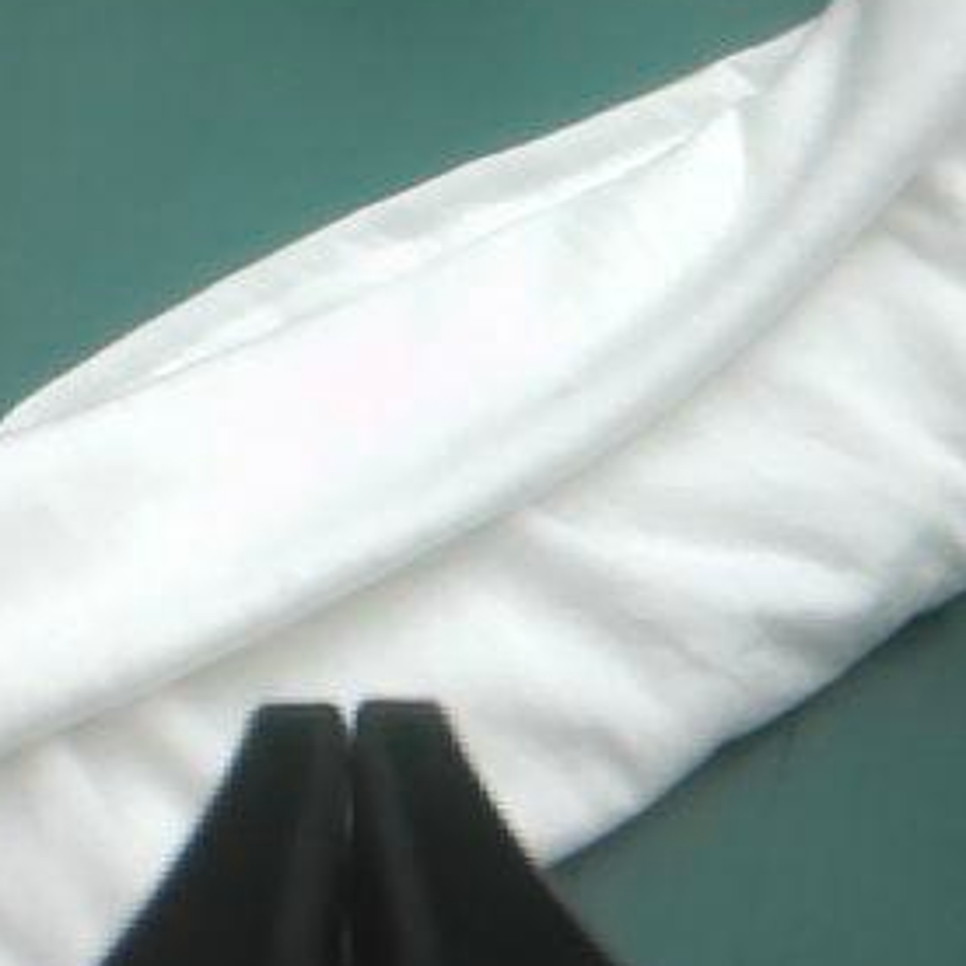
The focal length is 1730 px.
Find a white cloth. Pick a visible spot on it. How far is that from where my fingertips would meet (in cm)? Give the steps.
Where the fingertips would meet: at (365, 823), depth ≈ 12.0 cm
White cloth: at (603, 435), depth ≈ 35.7 cm
Ahead = object depth - fingertip depth = 35.7 - 12.0 = 23.7 cm
Right of the fingertips ≈ 5.2 cm
Down from the fingertips ≈ -1.8 cm
Total distance = √(ahead² + right² + down²) = √(23.7² + 5.2² + (-1.8)²) = 24.3 cm
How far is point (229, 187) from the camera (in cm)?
38.7
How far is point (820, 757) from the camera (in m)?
0.330
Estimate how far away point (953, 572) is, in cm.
34.2
